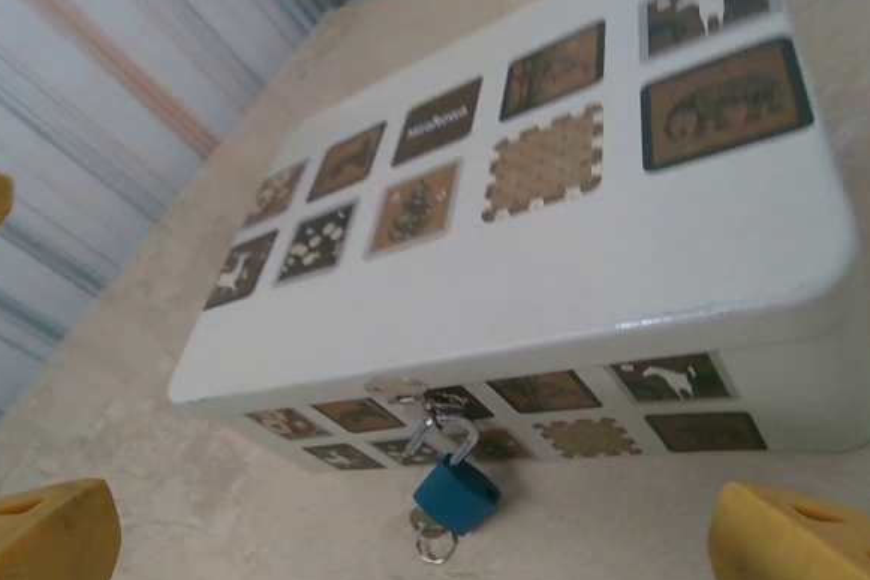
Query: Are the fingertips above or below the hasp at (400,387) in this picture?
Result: below
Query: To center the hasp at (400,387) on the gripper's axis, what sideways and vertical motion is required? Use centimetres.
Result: left 0.4 and down 3.6
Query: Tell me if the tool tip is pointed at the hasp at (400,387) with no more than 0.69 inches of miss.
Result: nope
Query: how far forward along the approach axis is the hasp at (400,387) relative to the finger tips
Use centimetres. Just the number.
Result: 8.3
